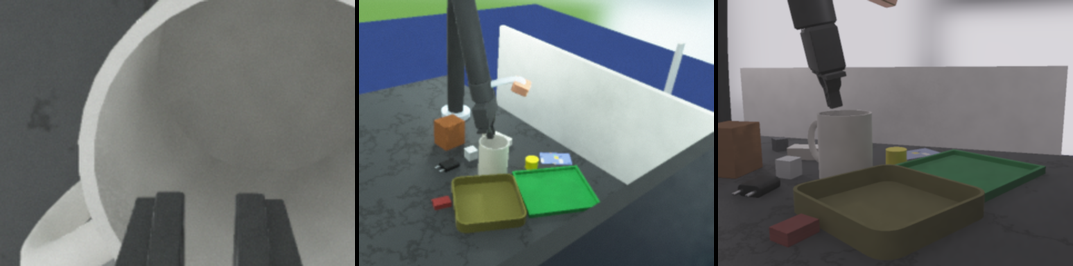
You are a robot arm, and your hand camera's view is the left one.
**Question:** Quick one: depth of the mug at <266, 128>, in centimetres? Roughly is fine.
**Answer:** 24 centimetres

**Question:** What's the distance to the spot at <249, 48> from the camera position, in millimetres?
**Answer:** 237 millimetres

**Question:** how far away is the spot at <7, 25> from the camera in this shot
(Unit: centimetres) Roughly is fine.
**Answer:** 25 centimetres

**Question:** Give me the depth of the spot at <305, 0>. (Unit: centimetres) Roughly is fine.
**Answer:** 23 centimetres

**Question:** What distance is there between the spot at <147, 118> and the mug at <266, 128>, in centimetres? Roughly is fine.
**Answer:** 5 centimetres

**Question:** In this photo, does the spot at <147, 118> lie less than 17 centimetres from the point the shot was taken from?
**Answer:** no

